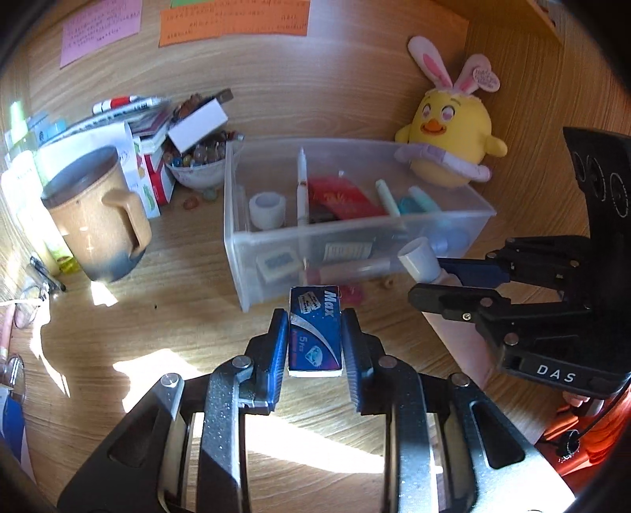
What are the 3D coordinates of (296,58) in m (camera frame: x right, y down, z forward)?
(-0.027, -0.285, 0.266)

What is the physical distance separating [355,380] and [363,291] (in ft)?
0.457

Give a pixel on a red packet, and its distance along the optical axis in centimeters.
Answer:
(343, 197), 24.9 centimeters

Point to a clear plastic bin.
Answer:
(275, 240)

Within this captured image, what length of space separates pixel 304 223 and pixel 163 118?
0.214 meters

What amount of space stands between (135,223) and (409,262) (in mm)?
196

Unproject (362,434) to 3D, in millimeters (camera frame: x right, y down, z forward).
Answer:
(31, 119, 127)

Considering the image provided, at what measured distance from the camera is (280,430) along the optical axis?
12.6 cm

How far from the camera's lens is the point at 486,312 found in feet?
0.304

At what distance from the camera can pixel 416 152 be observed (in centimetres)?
30.1

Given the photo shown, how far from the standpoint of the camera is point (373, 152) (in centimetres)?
29.0

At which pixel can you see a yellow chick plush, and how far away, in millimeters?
(450,130), 287 millimeters

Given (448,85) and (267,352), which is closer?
(267,352)

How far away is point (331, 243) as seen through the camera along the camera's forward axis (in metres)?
0.162

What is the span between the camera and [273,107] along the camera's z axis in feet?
1.027

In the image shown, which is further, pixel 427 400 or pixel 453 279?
pixel 453 279

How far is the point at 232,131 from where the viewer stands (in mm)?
308

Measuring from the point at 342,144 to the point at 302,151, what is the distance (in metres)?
0.052

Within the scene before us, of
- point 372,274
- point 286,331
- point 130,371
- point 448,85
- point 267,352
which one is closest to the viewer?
point 267,352

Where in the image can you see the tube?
(445,282)

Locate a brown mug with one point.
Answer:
[96,220]

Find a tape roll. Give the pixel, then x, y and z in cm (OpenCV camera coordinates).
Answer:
[267,210], at (-4.7, -4.4, 23.3)

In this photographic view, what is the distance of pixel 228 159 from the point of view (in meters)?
0.201
